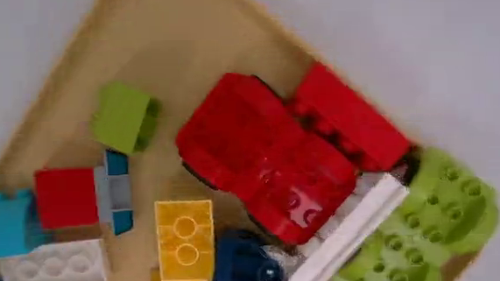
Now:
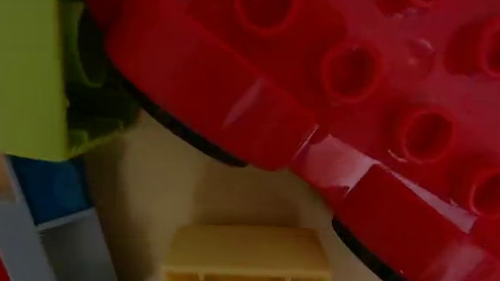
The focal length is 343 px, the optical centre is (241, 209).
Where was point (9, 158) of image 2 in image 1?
[106, 152]
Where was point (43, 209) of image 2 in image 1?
[112, 170]
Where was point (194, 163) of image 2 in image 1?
[167, 164]
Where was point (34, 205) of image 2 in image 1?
[110, 169]
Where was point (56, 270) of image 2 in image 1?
[111, 195]
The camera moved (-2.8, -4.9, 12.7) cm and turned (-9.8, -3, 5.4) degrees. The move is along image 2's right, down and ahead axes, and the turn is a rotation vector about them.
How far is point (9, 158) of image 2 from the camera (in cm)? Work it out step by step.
Match in image 1: (106, 152)
Lens distortion: small
Corrected for the turn = (106, 152) rotated by (9.8, 3, -5.4) degrees = (114, 104)
Parallax in x = 114 - 9 = 105 px
Pixels from centre = 114 - 241 = -127 px
Depth = (focal length × move right - pixels from centre × move ahead) / parallax = (343 × (-2.8) - (-127) × 12.7) / 105 = (-960.4 - (-1612.9)) / 105 = 652.5 / 105 = 6.2 cm
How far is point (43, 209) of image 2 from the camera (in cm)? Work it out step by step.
Match in image 1: (112, 170)
Lens distortion: small
Corrected for the turn = (112, 170) rotated by (9.8, 3, -5.4) degrees = (123, 122)
Parallax in y = 122 - 209 = -87 px
Pixels from centre = 122 - 209 = -87 px
Depth = (focal length × move down - pixels from centre × move ahead) / parallax = (343 × (-4.9) - (-87) × 12.7) / (-87) = (-1680.7 - (-1104.9)) / (-87) = -575.8 / (-87) = 6.6 cm
